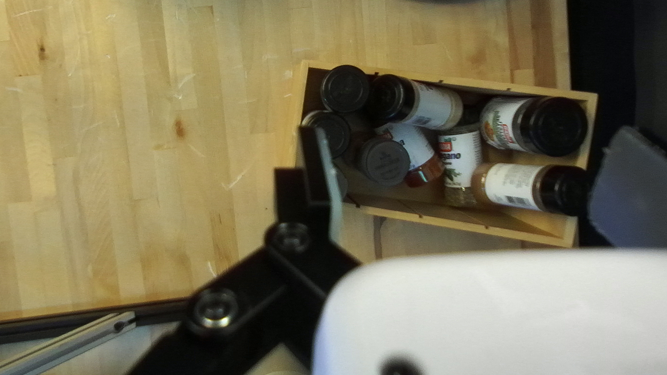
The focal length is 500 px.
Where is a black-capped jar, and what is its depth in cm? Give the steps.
Position in the image: (530, 124)
Edges: (481, 126), (587, 126)
Size in pixels = 587 - 481 = 106 px
Actual size ~ 10.0 cm
Distance from the camera = focal length * actual size / size in pixels = 500 * 10.0 / 106 = 47.2 cm
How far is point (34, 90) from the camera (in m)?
0.562
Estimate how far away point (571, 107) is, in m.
0.451
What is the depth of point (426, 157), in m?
0.540
